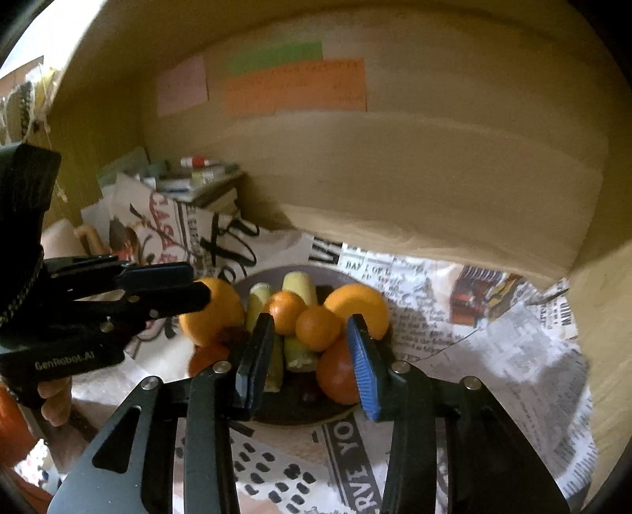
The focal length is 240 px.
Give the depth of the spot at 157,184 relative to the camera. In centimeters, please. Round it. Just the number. 29
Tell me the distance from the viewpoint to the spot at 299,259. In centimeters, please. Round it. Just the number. 35
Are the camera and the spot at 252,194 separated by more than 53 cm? No.
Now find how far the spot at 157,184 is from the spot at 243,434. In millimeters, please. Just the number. 329
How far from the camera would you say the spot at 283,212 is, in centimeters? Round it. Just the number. 36
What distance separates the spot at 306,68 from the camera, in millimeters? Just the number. 218
